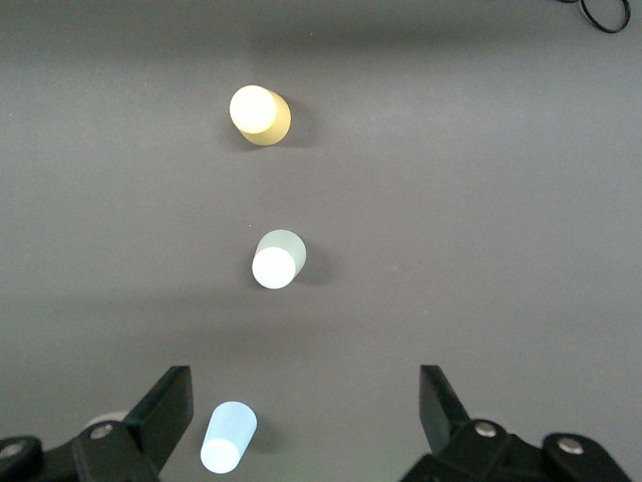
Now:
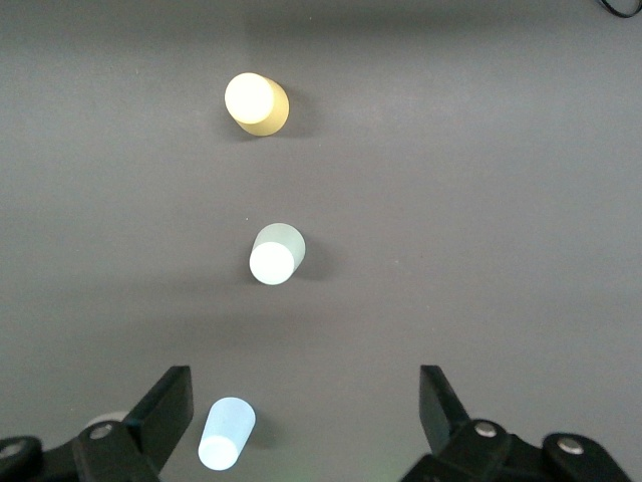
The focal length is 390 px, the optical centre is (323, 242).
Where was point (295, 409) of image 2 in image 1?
[296, 413]
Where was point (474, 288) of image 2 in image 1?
[471, 293]
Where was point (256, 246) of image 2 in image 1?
[258, 251]
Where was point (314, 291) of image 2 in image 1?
[315, 296]
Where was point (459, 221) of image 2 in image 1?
[456, 227]
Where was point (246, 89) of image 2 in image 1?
[250, 101]
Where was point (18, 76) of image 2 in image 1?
[32, 89]
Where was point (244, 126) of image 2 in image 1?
[247, 136]
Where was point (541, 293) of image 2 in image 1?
[536, 298]
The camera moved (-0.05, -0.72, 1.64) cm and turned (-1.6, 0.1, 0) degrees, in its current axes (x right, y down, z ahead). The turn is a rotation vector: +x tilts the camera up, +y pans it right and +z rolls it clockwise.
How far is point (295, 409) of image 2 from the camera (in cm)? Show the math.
In image 1: (296, 413)
Lens distortion: small
With the camera's turn undone = (296, 413) rotated by (1.6, -0.1, 0) degrees = (296, 400)
Shift in y = 400 − 409 = -9 px, too small to triangulate
Estimated depth ≈ 63.3 cm
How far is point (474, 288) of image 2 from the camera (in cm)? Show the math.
In image 1: (471, 293)
Lens distortion: small
With the camera's turn undone = (471, 293) rotated by (1.6, -0.1, 0) degrees = (470, 282)
Shift in y = 282 − 288 = -6 px, too small to triangulate
Estimated depth ≈ 58.6 cm
